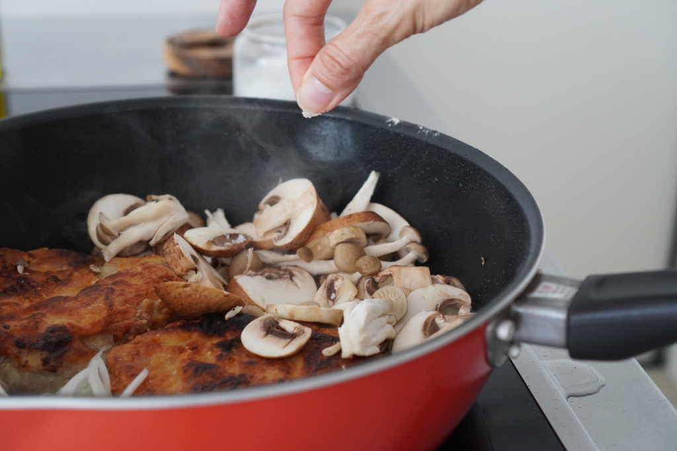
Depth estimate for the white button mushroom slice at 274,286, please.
Maybe 45.4 centimetres.
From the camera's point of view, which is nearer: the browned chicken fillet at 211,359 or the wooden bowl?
It's the browned chicken fillet.
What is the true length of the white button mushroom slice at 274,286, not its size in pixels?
Roughly 4.8 centimetres at its longest.
